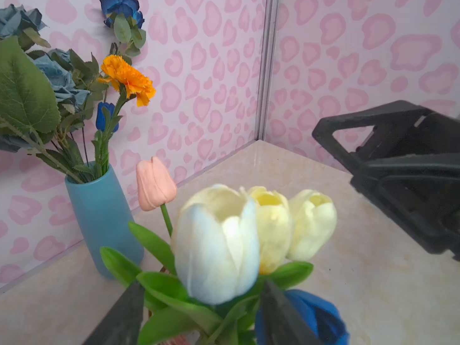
> If the cream tulip at (312,206) were shoved straight away from the pink tulip at (157,187), which way would it slide in the camera's view, left or right?
Right
> After the wrist spins the camera half a turn around its viewing axis, where would the cream tulip at (312,206) be relative to the blue vase: left or right?
Left
> Before grasping, the arm should get the blue vase into the image centre. Should the camera yaw right or left?
Left
